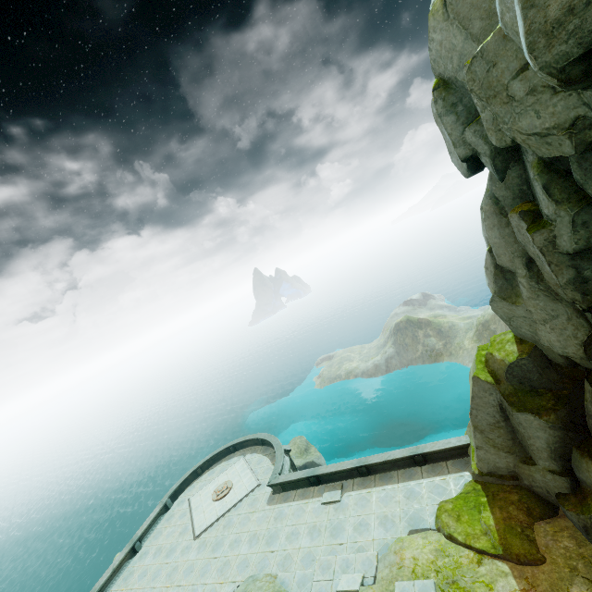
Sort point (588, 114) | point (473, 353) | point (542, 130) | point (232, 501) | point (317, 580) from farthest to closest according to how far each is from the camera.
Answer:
point (473, 353) → point (232, 501) → point (317, 580) → point (542, 130) → point (588, 114)

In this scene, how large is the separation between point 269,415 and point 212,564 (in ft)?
155

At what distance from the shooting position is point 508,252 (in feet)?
35.6

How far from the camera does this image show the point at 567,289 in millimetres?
8477

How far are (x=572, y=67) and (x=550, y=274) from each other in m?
7.71

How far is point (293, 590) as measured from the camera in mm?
14664

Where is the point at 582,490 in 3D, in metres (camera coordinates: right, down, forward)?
(11.35, 7.72, 11.73)

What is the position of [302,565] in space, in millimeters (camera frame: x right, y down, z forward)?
(371, 14411, 15820)

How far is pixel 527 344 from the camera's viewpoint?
1323 cm

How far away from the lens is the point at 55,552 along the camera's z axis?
66250 mm

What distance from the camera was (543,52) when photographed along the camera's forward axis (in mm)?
3590

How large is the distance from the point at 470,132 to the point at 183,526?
31.0 meters

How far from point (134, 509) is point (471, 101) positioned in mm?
91506

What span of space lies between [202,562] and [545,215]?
1020 inches

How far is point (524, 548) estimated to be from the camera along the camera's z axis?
11367mm

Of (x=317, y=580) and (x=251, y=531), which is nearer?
(x=317, y=580)

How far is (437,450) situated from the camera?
17594mm

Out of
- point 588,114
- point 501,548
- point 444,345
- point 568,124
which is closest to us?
point 588,114

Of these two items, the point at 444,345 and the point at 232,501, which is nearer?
the point at 232,501

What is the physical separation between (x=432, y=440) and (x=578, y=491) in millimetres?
25596

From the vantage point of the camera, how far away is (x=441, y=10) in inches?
351

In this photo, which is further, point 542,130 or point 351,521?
point 351,521

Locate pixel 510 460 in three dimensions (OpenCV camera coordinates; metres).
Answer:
(10.00, 7.67, 13.82)
